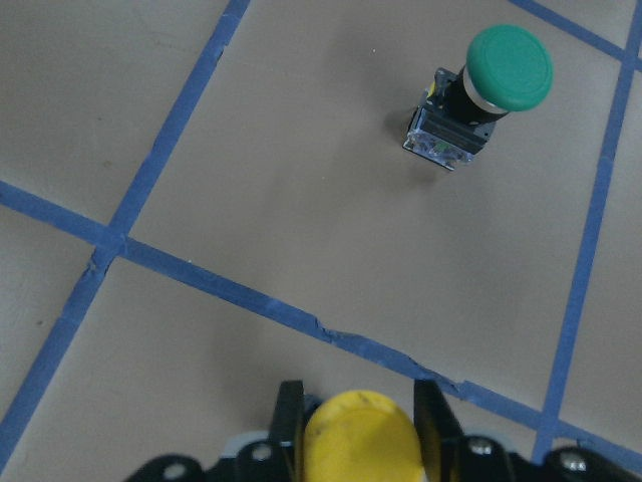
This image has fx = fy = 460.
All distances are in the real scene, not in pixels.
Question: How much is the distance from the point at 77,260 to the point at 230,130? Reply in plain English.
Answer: Straight-line distance, the point at 77,260 to the point at 230,130: 9.6 centimeters.

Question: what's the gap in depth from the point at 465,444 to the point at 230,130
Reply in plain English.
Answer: Relative to the camera, the point at 230,130 is deeper than the point at 465,444 by 12.7 centimeters.

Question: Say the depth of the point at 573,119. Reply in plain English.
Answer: Seen from the camera, the point at 573,119 lies at a depth of 27.9 centimeters.

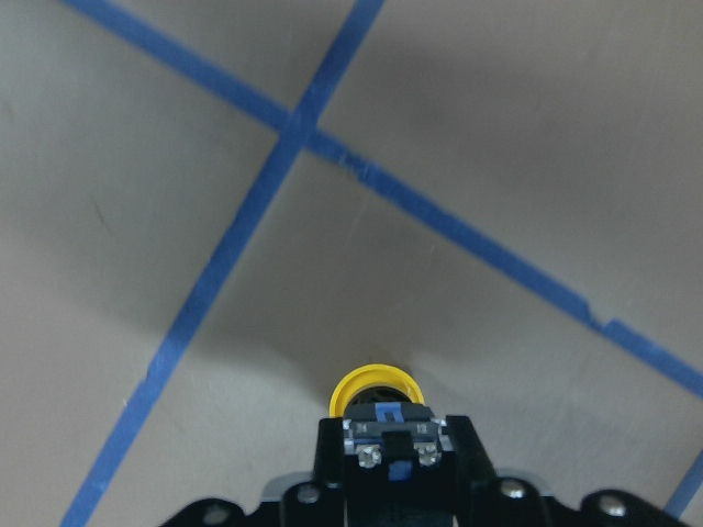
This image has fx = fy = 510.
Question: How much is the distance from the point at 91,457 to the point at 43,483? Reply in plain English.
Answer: Straight-line distance, the point at 91,457 to the point at 43,483: 2.4 centimeters.

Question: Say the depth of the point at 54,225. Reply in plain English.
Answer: Seen from the camera, the point at 54,225 lies at a depth of 21.7 centimeters.

